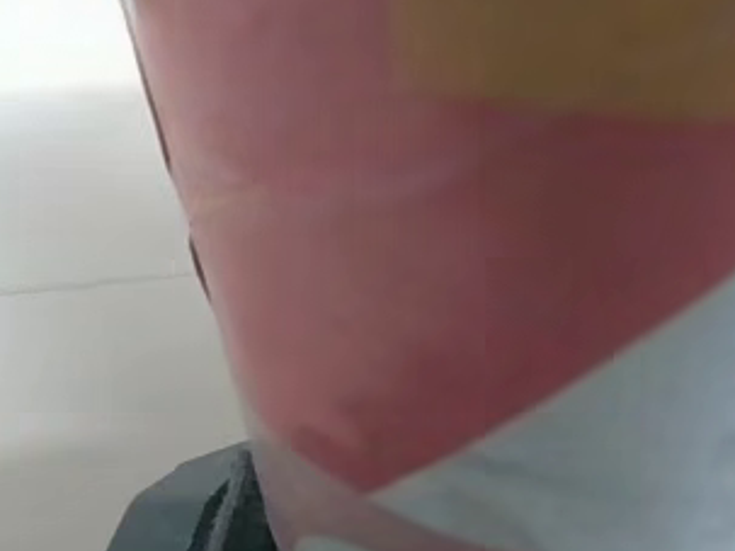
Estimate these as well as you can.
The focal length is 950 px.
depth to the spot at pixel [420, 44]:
4.8 cm
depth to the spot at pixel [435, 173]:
5.1 cm
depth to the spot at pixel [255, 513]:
7.4 cm
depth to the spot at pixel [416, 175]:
5.1 cm
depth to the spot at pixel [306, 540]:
6.2 cm
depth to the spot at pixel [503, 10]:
4.5 cm
